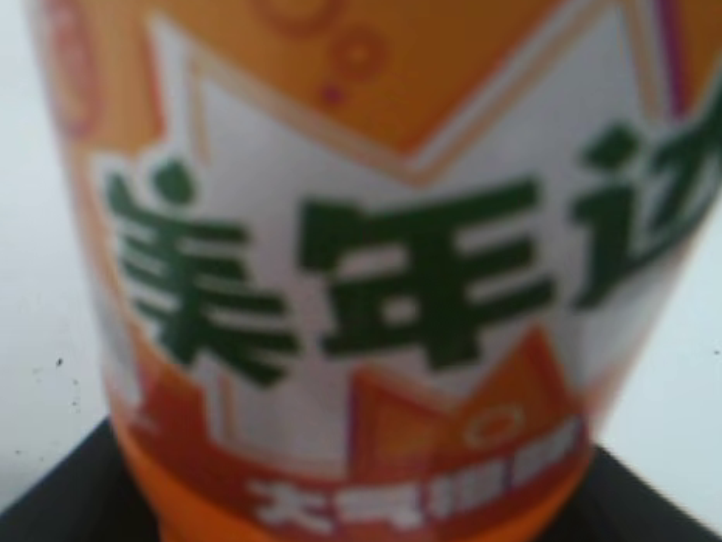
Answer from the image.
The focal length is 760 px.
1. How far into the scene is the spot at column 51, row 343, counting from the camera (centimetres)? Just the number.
21.2
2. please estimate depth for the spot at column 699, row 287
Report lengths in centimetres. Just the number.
24.7
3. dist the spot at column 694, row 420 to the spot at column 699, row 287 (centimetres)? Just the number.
5.2
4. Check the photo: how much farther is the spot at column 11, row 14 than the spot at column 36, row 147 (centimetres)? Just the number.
6.2
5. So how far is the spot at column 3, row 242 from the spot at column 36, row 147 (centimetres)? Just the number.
5.0
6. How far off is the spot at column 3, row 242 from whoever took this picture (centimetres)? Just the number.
23.7
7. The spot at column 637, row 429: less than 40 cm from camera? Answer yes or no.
yes
